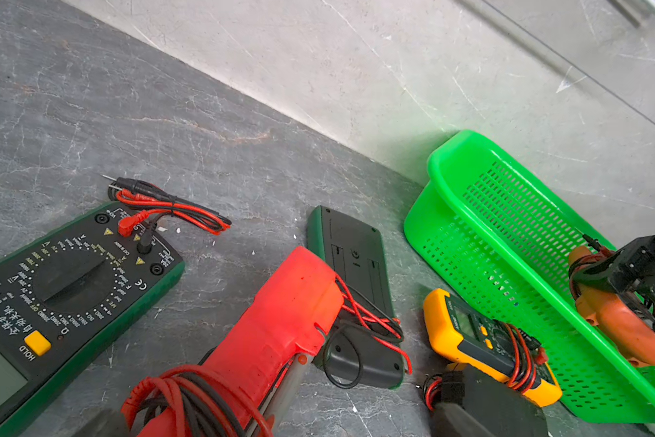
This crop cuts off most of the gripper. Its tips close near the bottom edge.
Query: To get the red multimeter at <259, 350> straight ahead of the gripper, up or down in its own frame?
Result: Down
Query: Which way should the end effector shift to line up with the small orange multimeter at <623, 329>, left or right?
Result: Right
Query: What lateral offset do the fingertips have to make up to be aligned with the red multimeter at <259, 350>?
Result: 1.2 cm to the left
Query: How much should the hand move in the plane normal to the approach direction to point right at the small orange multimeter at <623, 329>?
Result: 36.4 cm to the right; 14.4 cm down
